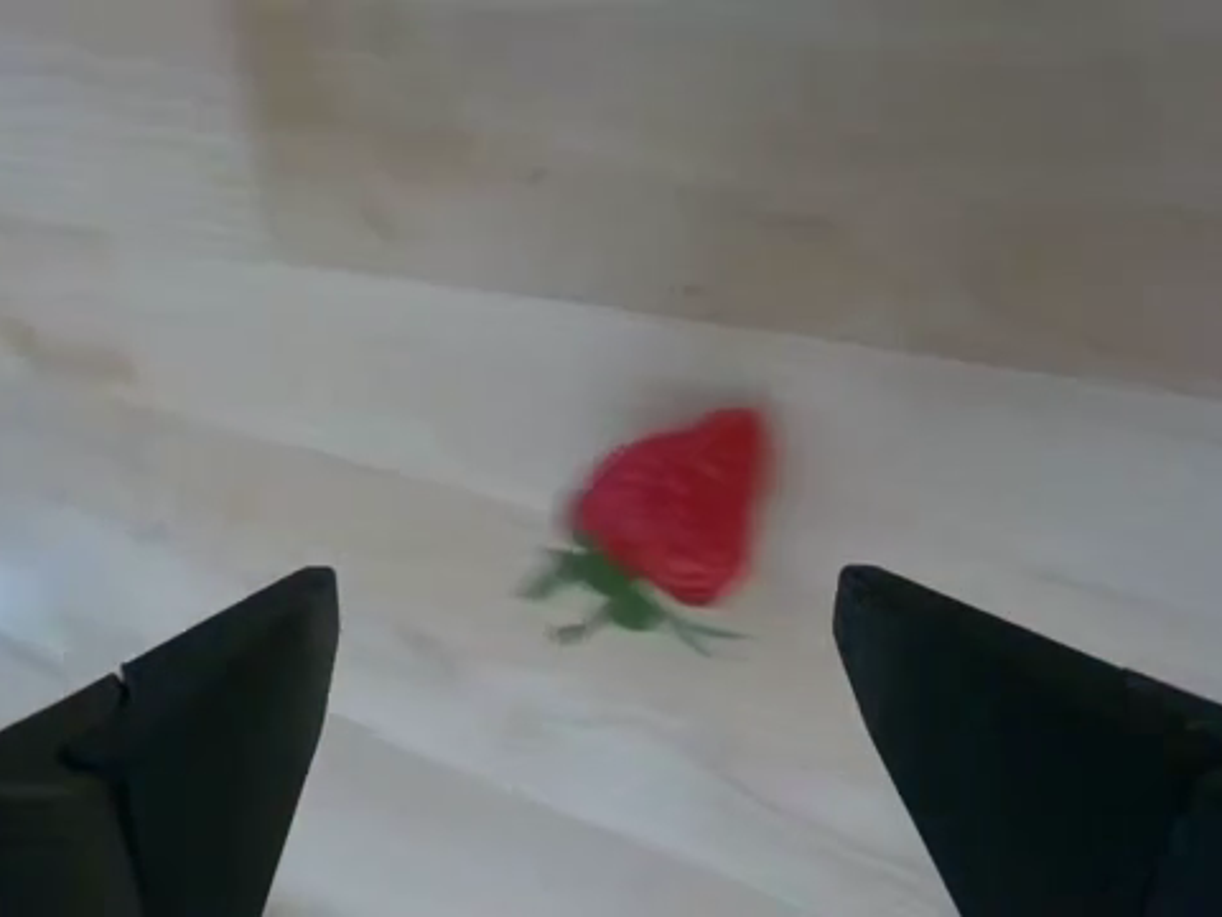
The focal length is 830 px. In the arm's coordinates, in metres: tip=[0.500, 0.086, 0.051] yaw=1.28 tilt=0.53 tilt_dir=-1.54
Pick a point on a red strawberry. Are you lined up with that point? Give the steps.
Red strawberry: pixel (668, 505)
Going straight down, the gripper lands at: (681, 495)
Error right in the image ~ -0.002 m
Error up in the image ~ -0.002 m
Image right, in the arm's axes = (cos(yaw), sin(yaw)) = (cos(1.28), sin(1.28)) = (0.287, 0.958)
Image up, in the arm's axes = (-sin(yaw), cos(yaw)) = (-0.958, 0.287)
Move = error right * image right + error up * image up = -0.002 * (0.287, 0.958) + (-0.002) * (-0.958, 0.287) = (0.001, -0.002) m
Target = tip + move = (0.500, 0.086) + (0.001, -0.002) = (0.501, 0.084) m
Distance to move = sqrt(0.001**2 + (-0.002)**2) = 0.002 m
Lined up (within 0.02 m)? 0.002 < 0.02, so yes
